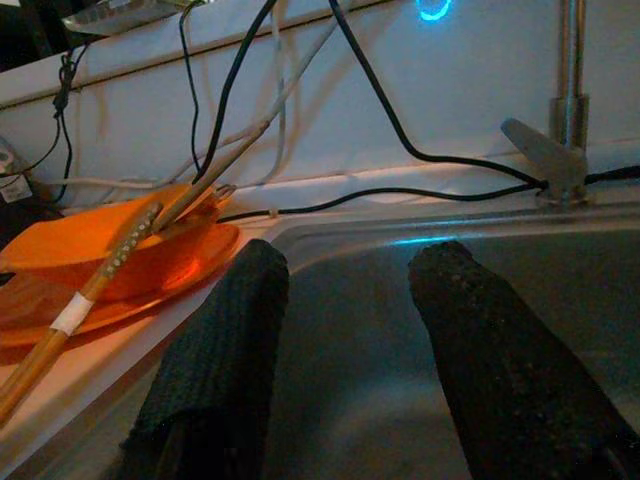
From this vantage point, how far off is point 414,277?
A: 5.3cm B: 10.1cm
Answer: B
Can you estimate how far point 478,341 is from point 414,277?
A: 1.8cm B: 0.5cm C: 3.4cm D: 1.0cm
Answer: C
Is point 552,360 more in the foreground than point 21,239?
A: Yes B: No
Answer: A
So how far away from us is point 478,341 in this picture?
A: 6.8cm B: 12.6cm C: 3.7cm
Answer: A
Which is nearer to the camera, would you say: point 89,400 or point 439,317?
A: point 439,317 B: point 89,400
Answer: A
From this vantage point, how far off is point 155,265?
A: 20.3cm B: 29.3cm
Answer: B
